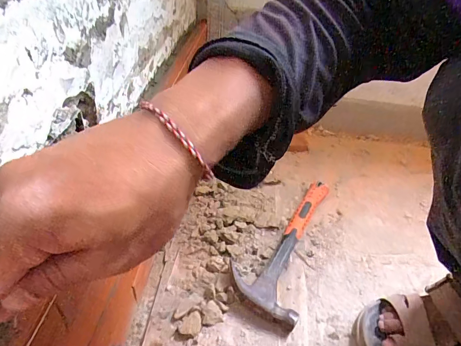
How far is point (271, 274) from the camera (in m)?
0.592
